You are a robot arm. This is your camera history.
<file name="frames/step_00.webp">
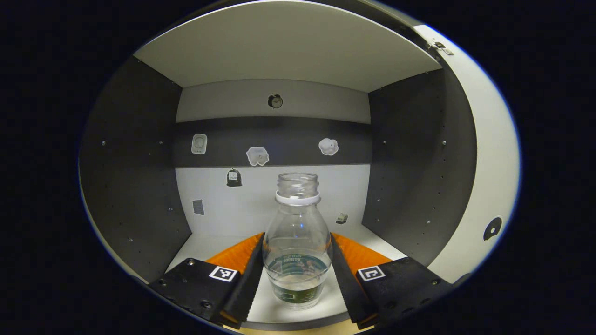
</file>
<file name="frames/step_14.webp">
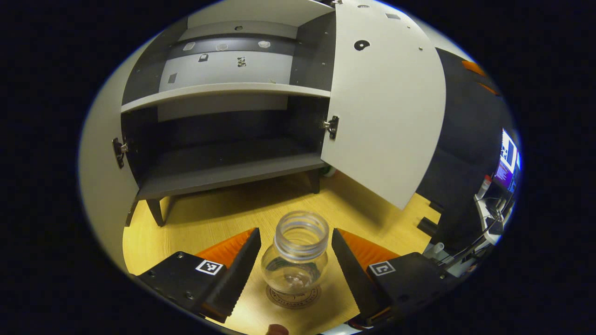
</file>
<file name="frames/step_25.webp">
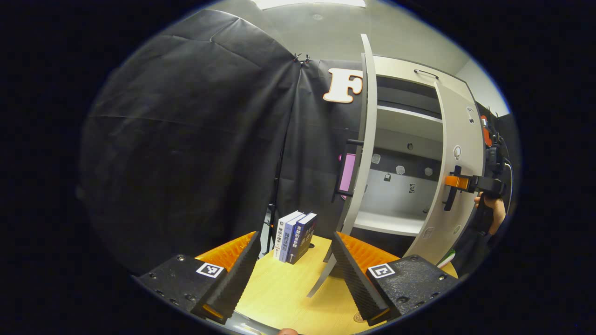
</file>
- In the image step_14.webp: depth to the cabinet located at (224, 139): 45 centimeters
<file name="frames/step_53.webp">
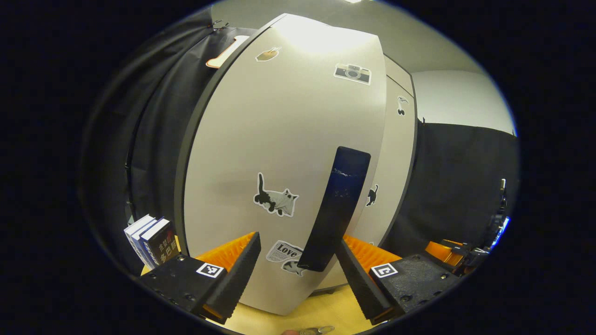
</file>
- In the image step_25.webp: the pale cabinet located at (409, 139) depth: 56 centimeters
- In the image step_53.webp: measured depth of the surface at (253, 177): 15 centimeters
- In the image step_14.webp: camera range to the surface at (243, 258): 9 centimeters
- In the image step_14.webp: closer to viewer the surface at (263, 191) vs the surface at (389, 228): The surface at (389, 228)
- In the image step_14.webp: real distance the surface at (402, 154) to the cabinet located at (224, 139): 49 centimeters
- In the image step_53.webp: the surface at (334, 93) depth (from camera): 14 centimeters
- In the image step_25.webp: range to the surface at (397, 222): 44 centimeters
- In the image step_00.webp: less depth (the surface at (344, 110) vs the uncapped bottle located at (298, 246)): The uncapped bottle located at (298, 246)
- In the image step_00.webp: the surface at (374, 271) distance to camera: 6 centimeters
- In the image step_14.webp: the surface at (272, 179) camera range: 45 centimeters
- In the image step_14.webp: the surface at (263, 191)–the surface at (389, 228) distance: 35 centimeters
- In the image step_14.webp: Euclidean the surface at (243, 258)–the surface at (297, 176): 40 centimeters
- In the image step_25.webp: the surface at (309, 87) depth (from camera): 78 centimeters
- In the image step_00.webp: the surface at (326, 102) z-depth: 31 centimeters
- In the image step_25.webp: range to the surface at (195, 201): 43 centimeters
